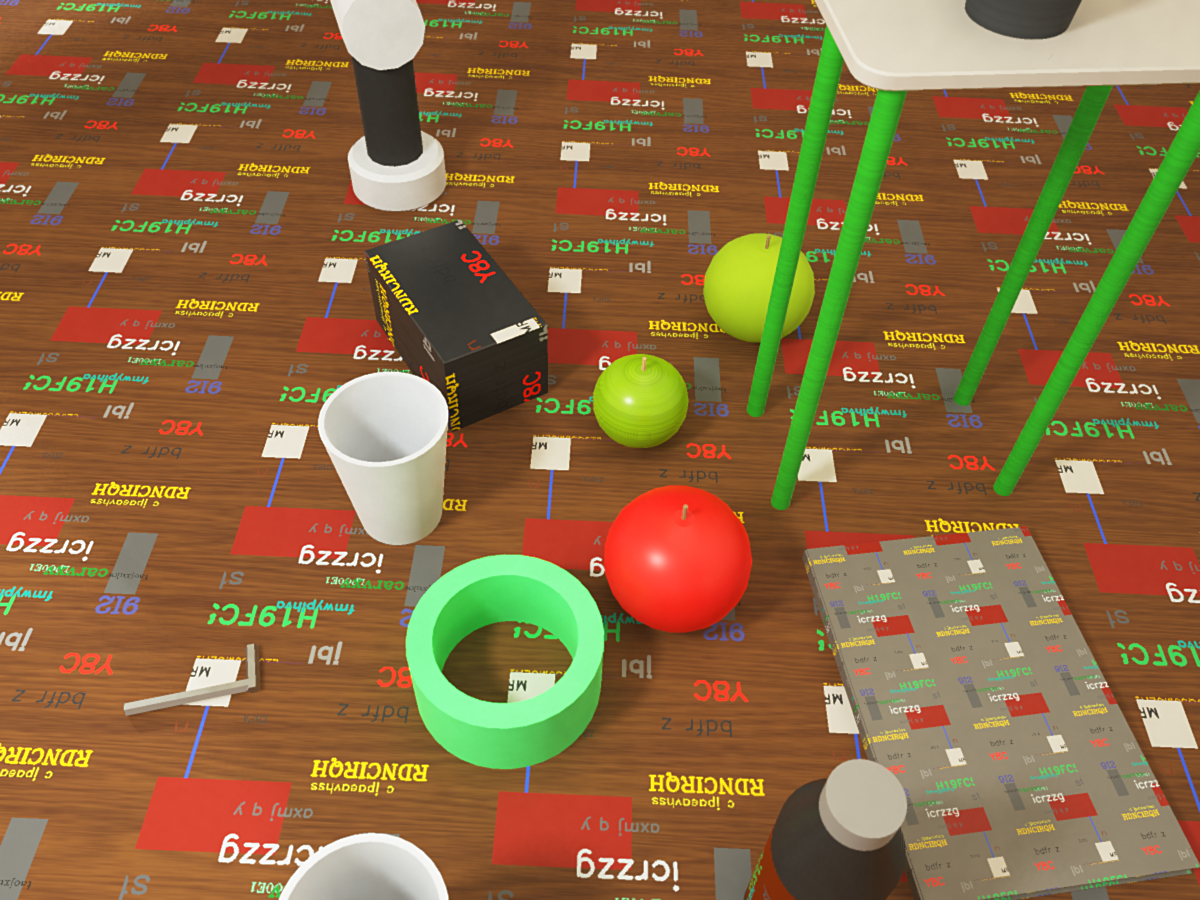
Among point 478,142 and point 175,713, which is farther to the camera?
point 478,142

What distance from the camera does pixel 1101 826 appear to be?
513mm

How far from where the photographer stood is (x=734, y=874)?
50.2 centimetres

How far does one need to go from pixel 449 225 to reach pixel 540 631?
305 millimetres

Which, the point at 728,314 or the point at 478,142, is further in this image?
the point at 478,142

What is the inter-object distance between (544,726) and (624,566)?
0.10m

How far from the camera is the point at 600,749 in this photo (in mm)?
542

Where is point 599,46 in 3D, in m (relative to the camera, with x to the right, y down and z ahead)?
(-0.001, -0.405, 1.024)

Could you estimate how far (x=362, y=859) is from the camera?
412 mm

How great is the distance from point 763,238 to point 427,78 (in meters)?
0.43

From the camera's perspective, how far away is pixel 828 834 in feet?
1.27

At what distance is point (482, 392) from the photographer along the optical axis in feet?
2.20

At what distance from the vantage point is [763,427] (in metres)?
0.70

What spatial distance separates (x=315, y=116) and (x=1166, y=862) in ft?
2.79

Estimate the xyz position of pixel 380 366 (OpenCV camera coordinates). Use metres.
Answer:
(-0.155, -0.059, 0.722)

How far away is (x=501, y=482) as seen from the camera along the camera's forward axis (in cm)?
65.7

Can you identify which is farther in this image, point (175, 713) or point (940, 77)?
point (175, 713)
